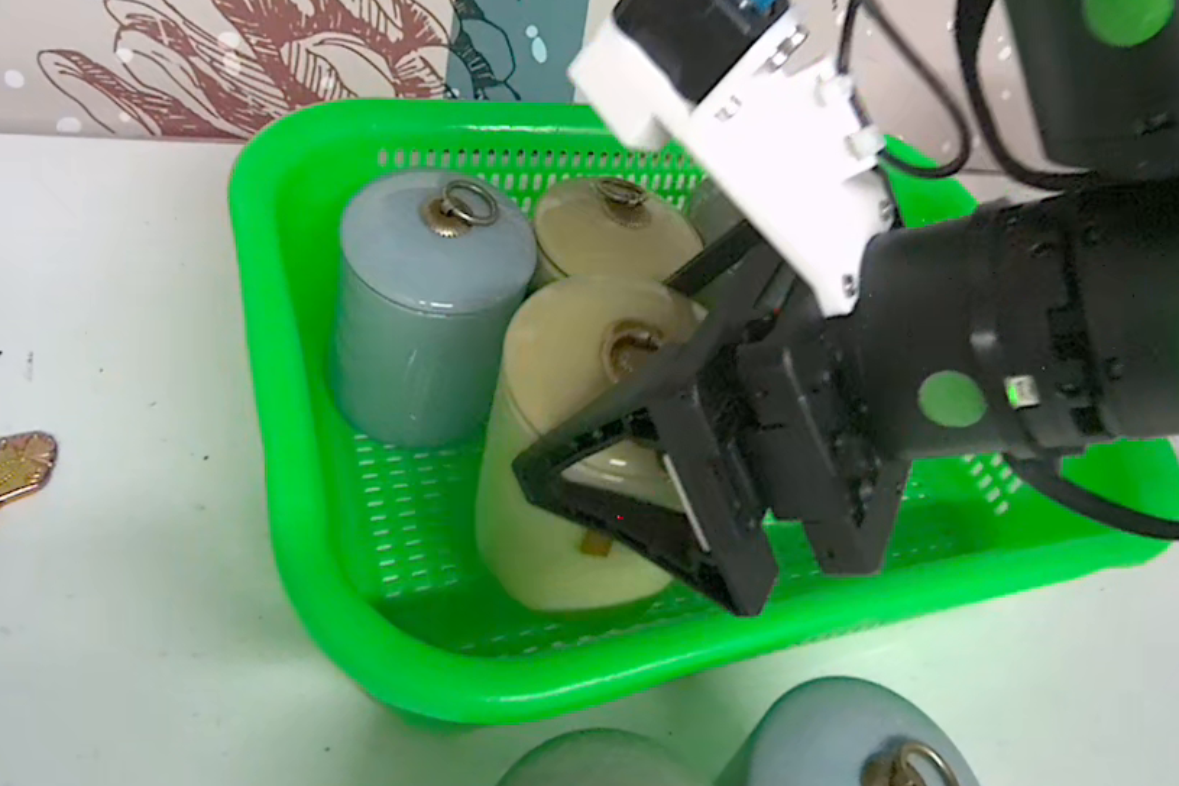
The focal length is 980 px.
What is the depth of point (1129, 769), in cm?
42.3
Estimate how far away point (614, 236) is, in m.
0.416
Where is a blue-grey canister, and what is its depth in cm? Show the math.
Position in the image: (437, 245)
Opposite edges: (425, 447), (442, 172)
Apparent span = sqrt((442 - 425)**2 + (447 - 172)**2) = 276 px
Physical span ~ 11.1 cm
Distance = focal length * physical span / apparent span = 980 * 11.1 / 276 = 39.4 cm
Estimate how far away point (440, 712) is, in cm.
26.1
